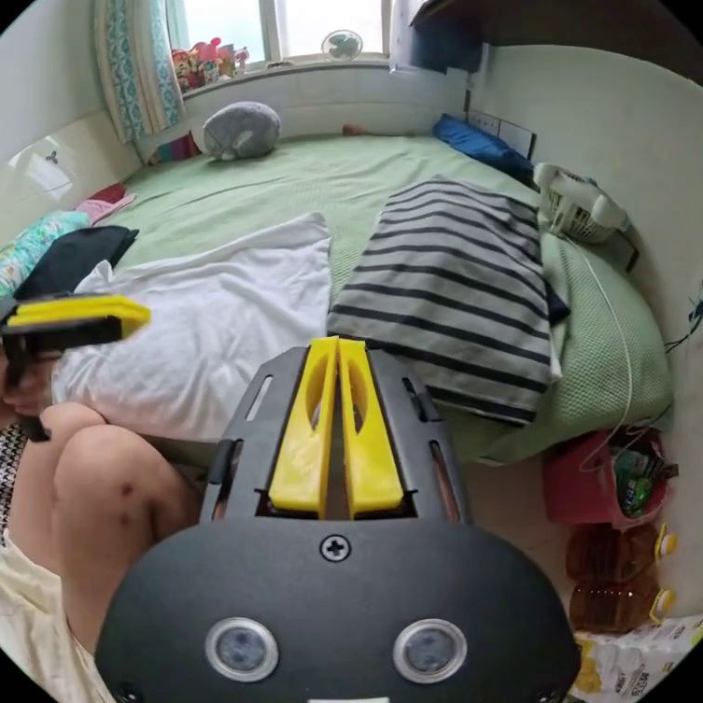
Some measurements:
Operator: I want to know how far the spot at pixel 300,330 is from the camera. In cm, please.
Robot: about 30.1 centimetres
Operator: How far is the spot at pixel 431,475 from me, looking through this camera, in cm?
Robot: about 6.4 centimetres
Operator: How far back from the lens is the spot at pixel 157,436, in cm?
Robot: about 26.2 centimetres
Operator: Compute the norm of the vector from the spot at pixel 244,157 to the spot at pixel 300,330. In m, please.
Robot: about 1.115 metres
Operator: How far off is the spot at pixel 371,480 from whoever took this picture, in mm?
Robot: about 64 millimetres
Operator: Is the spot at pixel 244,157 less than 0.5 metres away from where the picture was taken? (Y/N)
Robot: N
